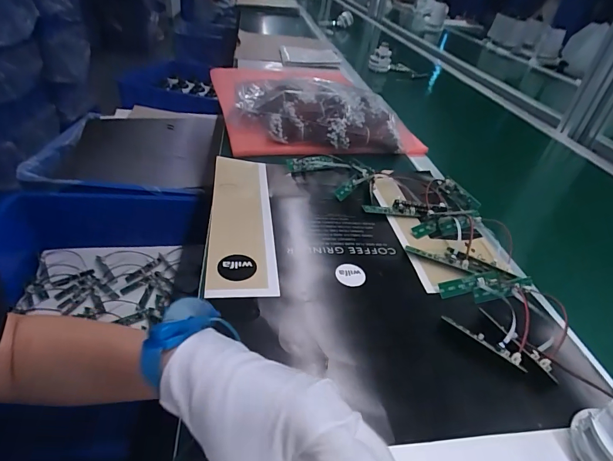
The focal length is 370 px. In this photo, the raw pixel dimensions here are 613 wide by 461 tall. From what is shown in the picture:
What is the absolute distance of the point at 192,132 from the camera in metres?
1.121

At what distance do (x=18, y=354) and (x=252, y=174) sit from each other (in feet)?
1.243

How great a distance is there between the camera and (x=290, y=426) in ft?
0.595

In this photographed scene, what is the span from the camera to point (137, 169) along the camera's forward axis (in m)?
1.137

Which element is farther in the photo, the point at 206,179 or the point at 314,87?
the point at 206,179

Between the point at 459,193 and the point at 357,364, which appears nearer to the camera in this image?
the point at 357,364

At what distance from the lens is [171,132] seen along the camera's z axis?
1.126 metres

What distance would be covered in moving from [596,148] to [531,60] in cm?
145.4

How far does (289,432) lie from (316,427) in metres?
0.014

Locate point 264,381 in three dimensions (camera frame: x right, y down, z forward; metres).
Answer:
(-0.023, 0.083, 0.206)

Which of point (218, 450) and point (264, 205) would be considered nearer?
point (218, 450)

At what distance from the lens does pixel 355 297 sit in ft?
1.323

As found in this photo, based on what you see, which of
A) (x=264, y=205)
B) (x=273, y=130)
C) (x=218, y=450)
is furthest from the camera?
(x=273, y=130)

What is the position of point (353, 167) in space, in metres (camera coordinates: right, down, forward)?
(0.077, -0.102, 0.608)

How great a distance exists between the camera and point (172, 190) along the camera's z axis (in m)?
0.862

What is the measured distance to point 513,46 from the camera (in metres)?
2.351

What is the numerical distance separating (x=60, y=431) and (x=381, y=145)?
0.713 metres

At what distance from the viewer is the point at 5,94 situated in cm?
155.5

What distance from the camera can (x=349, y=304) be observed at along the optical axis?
392 mm

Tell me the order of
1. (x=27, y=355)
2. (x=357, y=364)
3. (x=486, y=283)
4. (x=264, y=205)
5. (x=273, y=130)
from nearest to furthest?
(x=27, y=355)
(x=357, y=364)
(x=486, y=283)
(x=264, y=205)
(x=273, y=130)

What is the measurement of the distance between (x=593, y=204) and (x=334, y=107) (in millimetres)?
787

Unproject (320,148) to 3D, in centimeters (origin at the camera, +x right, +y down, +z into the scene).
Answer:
(2.5, -14.7, 67.1)

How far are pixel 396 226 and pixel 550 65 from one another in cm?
211.5
